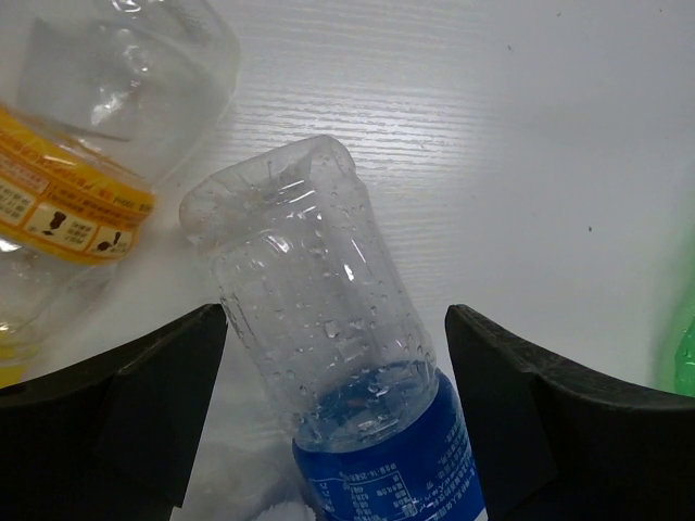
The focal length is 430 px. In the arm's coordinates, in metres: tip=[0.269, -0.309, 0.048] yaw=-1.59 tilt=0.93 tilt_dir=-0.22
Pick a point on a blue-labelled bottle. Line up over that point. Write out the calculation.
Blue-labelled bottle: at (317, 303)
Where the gripper would land: (321, 308)
Offset right in the image ≈ -0.001 m
Offset up in the image ≈ 0.002 m
Image right, in the arm's axes = (cos(yaw), sin(yaw)) = (cos(-1.59), sin(-1.59)) = (-0.019, -1.000)
Image up, in the arm's axes = (-sin(yaw), cos(yaw)) = (1.000, -0.019)
Move = offset right × image right + offset up × image up = -0.001 × (-0.019, -1.000) + 0.002 × (1.000, -0.019) = (0.002, 0.001) m
Target = tip + move = (0.269, -0.309) + (0.002, 0.001) = (0.271, -0.308) m
Distance to move = √(0.002² + 0.001²) = 0.002 m
Lined up to begin with (within 0.02 m)? 0.002 < 0.02, so yes
